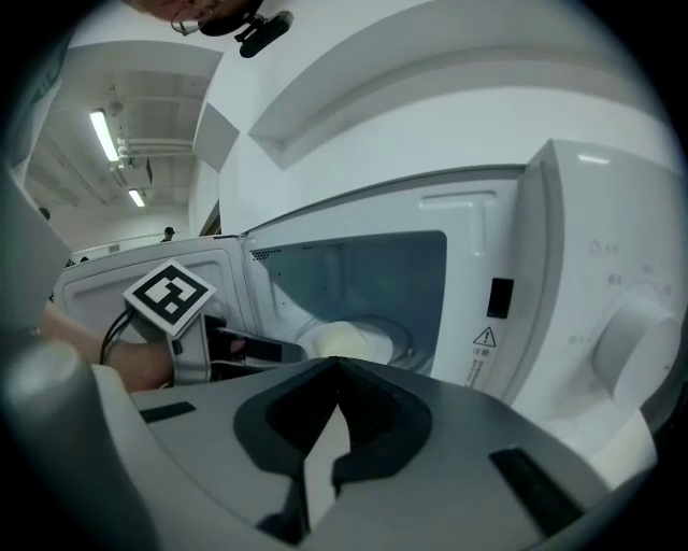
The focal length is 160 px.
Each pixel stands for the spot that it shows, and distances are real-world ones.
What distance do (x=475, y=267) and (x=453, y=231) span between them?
0.071 feet

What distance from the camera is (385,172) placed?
13.98 inches

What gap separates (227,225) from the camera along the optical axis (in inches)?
25.78

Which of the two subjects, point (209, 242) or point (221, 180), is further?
point (221, 180)

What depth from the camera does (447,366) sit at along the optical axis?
0.086m

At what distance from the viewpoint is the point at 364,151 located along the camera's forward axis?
1.223 ft

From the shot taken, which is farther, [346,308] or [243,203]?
[243,203]

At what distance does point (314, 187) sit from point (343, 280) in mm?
334

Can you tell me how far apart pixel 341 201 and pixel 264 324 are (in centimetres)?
25.6

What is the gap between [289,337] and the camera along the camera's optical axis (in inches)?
12.09

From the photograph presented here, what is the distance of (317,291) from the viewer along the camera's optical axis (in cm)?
39.0

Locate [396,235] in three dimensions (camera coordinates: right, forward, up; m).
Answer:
(0.033, 0.097, 0.025)

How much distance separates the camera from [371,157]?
367mm

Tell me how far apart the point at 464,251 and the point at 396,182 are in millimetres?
54

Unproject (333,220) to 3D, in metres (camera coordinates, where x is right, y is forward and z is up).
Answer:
(-0.007, 0.120, 0.042)

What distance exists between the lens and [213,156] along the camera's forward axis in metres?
0.593

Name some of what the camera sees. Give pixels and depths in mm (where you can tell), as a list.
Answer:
- dial (635, 335)
- warning label (485, 337): 70 mm

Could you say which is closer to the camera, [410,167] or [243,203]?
[410,167]
